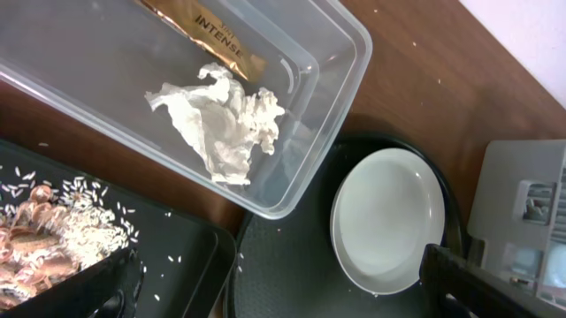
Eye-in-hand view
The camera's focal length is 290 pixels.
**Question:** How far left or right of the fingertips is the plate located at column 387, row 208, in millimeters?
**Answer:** Right: 141 mm.

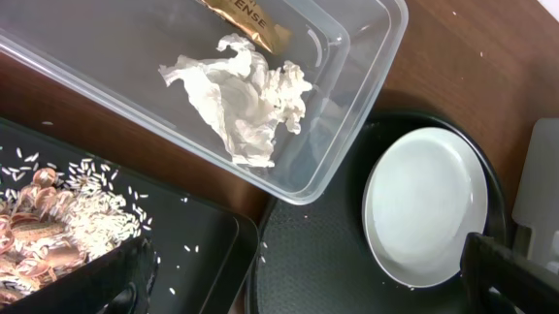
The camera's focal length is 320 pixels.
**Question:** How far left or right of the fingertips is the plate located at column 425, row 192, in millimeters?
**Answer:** Right: 141 mm.

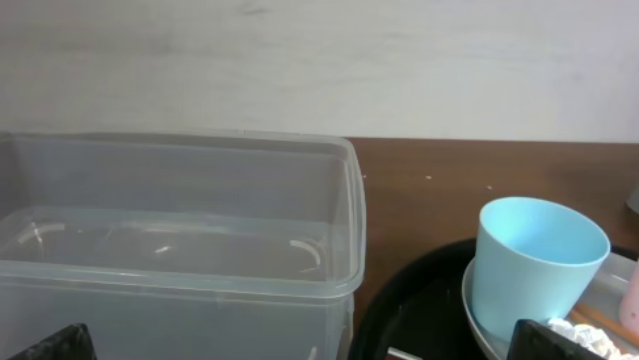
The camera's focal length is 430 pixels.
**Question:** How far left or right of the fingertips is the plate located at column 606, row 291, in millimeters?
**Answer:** Right: 251 mm.

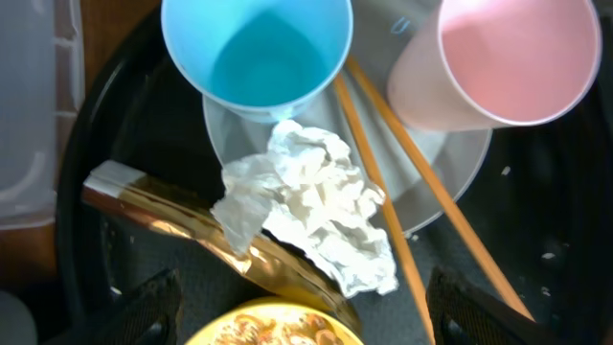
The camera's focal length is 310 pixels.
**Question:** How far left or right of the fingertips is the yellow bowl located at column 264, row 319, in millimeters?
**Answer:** Left: 26 mm.

